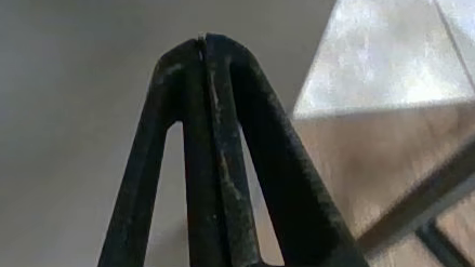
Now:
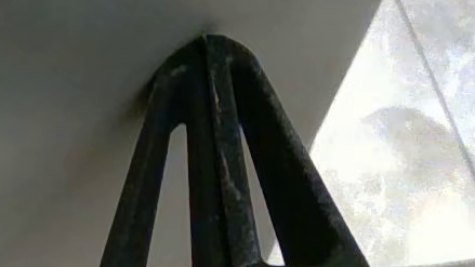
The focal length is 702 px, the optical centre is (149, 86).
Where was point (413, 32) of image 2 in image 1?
out of view
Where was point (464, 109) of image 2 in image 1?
out of view
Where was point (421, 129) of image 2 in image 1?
out of view
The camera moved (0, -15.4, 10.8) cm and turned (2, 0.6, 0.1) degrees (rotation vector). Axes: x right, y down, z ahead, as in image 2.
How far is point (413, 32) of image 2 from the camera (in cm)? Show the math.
Match in image 1: out of view, so can't triangulate
Estimated depth ≈ 104.6 cm
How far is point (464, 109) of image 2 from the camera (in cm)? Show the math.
Match in image 1: out of view, so can't triangulate
Estimated depth ≈ 96.5 cm
